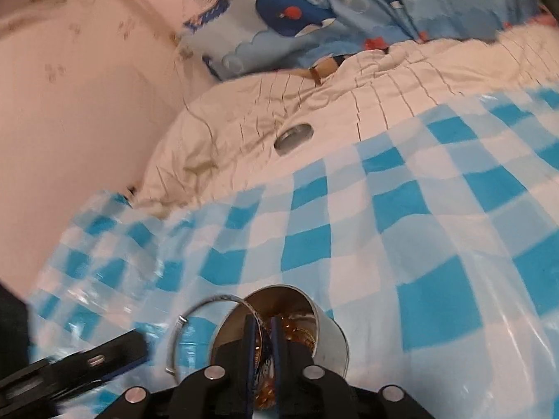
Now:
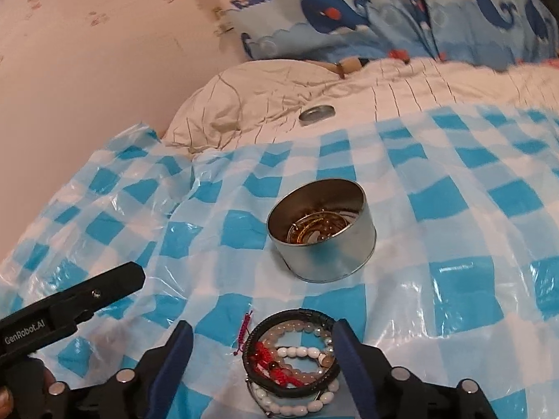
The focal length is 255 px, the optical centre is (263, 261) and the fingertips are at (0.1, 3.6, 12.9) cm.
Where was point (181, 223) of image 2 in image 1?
[143, 324]
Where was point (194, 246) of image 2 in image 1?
[159, 355]
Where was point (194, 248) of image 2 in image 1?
[159, 358]
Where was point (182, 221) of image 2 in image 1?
[144, 322]
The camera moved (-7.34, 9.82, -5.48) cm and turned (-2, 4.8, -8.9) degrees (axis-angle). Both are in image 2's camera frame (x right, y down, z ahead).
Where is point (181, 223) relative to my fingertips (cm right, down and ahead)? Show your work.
Same point in image 1: (143, 324)
Lens distortion: too large to triangulate
Depth ≈ 34.1 cm
Right of the camera ≈ -11.5 cm
Down from the camera ≈ -5.4 cm
From the fingertips = (right, down, depth) − fingertips = (-11.5, -5.4, 34.1) − (0.1, 3.6, 12.9) = (-11.6, -9.0, 21.2) cm
Between the fingers? no
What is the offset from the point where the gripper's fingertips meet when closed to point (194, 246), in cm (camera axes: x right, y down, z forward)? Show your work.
Same point in image 1: (159, 355)
Lens distortion: too large to triangulate
Depth ≈ 31.2 cm
Right of the camera ≈ -8.6 cm
Down from the camera ≈ -2.0 cm
From the fingertips = (right, down, depth) − fingertips = (-8.6, -2.0, 31.2) − (0.1, 3.6, 12.9) = (-8.7, -5.6, 18.3) cm
Between the fingers? no
